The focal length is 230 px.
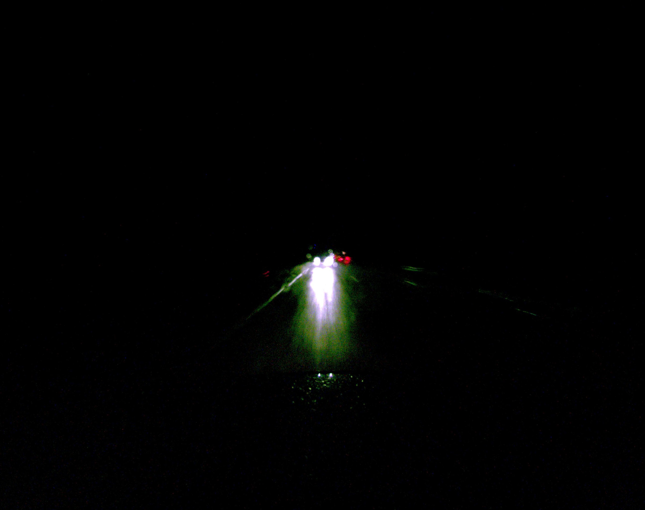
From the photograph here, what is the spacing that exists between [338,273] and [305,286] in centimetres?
851

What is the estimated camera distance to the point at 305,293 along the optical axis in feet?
32.9

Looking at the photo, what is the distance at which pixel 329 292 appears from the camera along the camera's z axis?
32.2 feet

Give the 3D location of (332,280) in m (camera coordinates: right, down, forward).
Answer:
(0.59, 1.51, 14.95)

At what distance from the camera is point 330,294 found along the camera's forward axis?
9.67 m

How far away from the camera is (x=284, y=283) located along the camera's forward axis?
11930mm

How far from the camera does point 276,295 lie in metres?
9.21

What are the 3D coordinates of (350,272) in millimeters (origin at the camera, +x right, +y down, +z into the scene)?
(2486, 1412, 21318)

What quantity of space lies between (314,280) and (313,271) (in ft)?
27.4

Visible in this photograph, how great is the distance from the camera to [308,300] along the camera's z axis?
859 cm

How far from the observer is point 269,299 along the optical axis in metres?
8.31

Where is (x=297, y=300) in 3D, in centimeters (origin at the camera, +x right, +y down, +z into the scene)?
(-99, 164, 859)

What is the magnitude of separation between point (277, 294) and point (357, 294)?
10.9 ft

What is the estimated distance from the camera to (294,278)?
49.9 ft

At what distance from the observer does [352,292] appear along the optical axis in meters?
9.98
